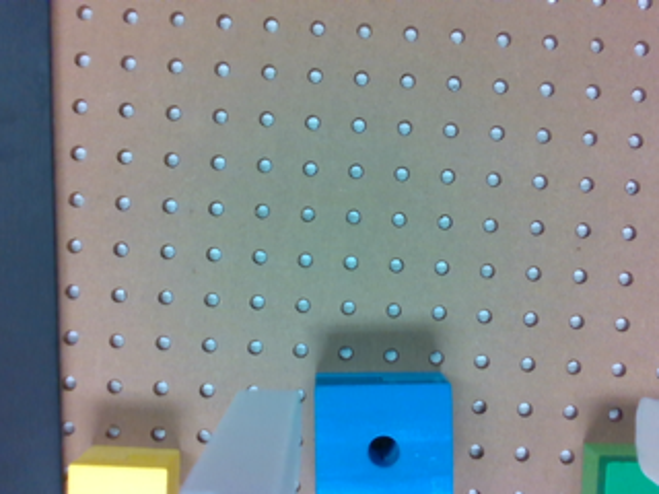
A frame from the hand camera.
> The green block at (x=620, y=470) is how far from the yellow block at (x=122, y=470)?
10.0 inches.
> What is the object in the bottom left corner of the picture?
A yellow block
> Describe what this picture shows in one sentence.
A robot's or hand-held gripper's light-coloured fingers reach in over a brown board covered in rows of holes, with yellow, blue and green blocks along the bottom edge.
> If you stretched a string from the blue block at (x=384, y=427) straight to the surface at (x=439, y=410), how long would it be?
1.2 inches.
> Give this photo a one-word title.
Pegboard
